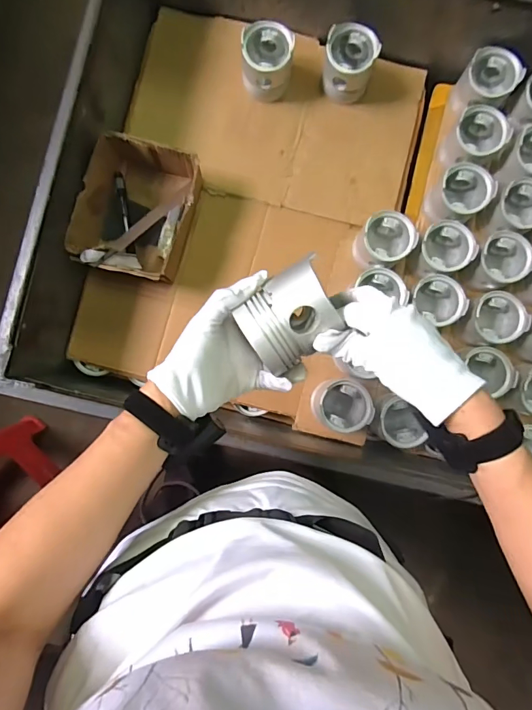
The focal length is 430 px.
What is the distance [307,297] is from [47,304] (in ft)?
1.52

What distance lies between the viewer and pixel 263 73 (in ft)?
2.35

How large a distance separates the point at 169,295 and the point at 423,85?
0.59 m

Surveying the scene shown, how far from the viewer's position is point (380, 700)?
0.20m

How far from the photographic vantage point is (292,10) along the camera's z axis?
2.431 ft

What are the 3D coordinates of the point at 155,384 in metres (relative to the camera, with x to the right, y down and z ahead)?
(-0.099, 0.026, 0.386)

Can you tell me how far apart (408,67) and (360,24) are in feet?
0.41

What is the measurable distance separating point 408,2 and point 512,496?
75.2 centimetres

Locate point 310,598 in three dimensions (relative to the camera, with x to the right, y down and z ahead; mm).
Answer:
(31, 168, 297)

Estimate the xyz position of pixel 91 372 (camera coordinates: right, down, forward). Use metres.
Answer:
(-0.314, 0.031, 0.771)

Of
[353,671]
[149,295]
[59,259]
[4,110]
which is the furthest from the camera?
[4,110]

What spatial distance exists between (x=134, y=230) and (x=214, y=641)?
0.63 meters

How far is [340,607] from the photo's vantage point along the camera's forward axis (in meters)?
0.29

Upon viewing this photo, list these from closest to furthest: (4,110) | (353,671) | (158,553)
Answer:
(353,671)
(158,553)
(4,110)

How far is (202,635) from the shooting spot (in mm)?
268

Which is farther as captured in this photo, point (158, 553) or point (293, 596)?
point (158, 553)

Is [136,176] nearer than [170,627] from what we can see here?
No

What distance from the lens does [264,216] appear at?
0.77 metres

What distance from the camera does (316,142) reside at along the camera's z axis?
77.7 cm

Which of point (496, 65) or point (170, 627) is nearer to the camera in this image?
point (170, 627)

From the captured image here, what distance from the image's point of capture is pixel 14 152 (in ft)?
4.88

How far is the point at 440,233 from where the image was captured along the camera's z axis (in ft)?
2.36

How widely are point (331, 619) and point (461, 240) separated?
0.62 m
